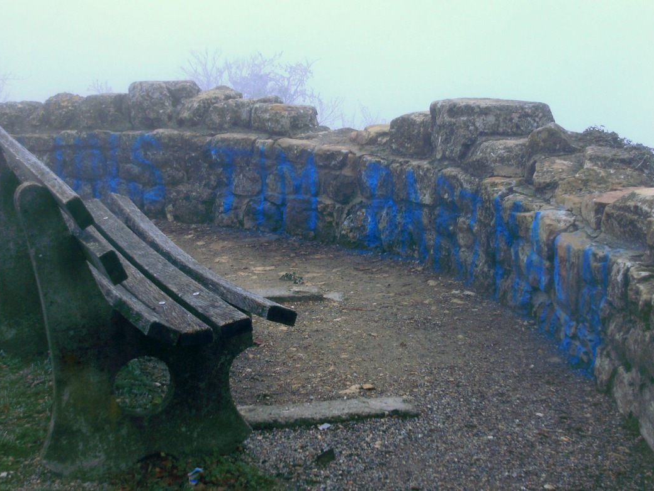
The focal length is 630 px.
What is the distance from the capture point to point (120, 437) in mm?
2006

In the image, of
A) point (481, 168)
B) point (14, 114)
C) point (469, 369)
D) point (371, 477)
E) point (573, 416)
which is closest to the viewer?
point (371, 477)

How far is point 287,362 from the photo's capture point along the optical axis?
3.03 meters

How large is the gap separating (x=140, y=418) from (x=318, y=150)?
3.48m

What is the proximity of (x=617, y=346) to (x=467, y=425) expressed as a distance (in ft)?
2.19

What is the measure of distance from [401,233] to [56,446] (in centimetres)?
321

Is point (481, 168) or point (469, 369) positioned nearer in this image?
point (469, 369)

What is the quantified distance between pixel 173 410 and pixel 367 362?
1197mm

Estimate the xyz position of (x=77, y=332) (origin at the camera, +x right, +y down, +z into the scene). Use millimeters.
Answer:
(-782, 272, 1955)

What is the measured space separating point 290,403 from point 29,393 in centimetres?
105

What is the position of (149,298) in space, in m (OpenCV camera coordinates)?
(-0.62, 0.18, 2.18)

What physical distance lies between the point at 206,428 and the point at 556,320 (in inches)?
73.9

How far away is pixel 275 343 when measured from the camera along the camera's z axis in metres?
3.28

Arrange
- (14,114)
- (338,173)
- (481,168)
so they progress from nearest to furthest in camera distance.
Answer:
(481,168) → (338,173) → (14,114)

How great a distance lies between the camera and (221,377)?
2.14 metres

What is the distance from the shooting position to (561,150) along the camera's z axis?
12.2 ft

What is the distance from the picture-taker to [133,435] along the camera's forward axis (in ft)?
6.63

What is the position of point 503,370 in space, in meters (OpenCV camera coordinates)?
(0.82, 0.58, 2.89)

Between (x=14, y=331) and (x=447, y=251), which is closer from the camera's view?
(x=14, y=331)

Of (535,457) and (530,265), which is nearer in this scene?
(535,457)

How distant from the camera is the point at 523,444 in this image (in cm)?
228

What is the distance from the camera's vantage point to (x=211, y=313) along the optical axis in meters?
2.15

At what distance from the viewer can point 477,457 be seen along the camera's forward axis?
2.19 metres
